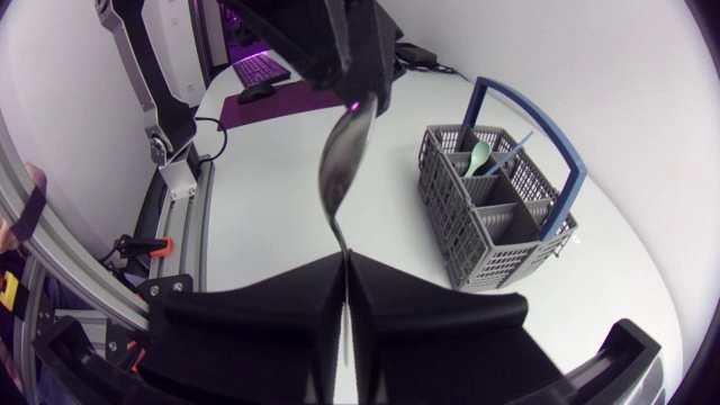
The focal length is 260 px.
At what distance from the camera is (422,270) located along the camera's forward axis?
0.321 meters

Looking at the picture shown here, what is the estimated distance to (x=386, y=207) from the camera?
404 mm

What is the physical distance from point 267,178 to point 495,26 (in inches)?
33.89

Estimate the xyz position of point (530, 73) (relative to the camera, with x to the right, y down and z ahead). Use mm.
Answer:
(557, -358, 584)

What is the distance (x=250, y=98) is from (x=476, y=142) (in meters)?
0.637

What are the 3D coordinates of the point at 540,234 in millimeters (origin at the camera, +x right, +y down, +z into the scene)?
(196, 46, 207)

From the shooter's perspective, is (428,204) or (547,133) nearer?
(547,133)

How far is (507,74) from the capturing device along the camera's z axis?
26.61 inches

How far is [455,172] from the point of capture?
0.279 metres

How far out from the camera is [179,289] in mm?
246

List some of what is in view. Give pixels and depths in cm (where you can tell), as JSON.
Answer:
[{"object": "grey cutlery basket", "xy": [495, 203]}, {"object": "metal spoon", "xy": [345, 158]}, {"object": "green spoon", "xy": [480, 158], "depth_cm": 31.5}]

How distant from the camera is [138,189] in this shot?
141.1 centimetres

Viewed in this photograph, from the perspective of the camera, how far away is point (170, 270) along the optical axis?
273 mm

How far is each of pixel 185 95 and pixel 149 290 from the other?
2819mm

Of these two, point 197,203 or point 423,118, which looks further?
point 423,118

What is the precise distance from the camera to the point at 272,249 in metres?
0.348

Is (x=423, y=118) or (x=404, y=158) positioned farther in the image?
(x=423, y=118)

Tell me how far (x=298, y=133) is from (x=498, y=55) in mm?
718
